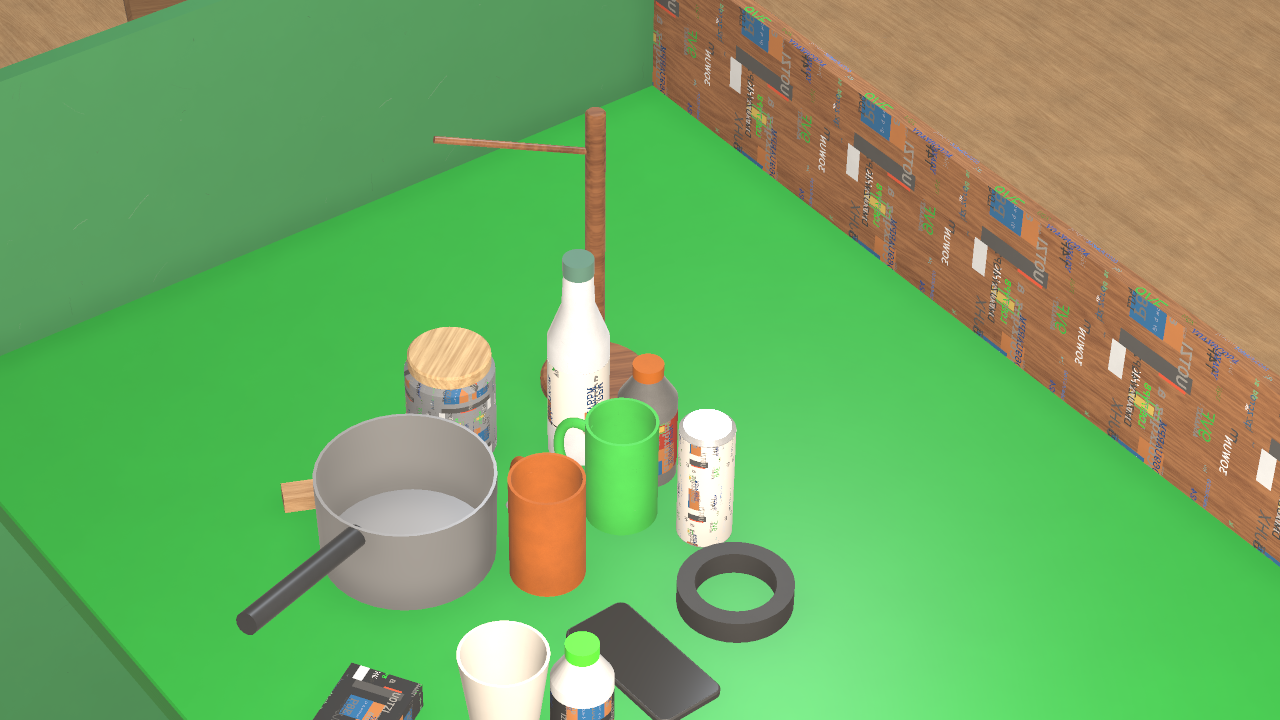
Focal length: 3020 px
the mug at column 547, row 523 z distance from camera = 9.0 feet
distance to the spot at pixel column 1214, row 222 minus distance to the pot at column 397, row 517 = 5.4 feet
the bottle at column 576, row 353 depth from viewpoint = 9.3 feet
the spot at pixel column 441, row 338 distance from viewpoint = 9.5 feet
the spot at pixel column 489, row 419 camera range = 9.5 feet
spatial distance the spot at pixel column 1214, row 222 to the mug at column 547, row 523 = 6.7 feet
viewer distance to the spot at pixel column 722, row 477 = 9.2 feet
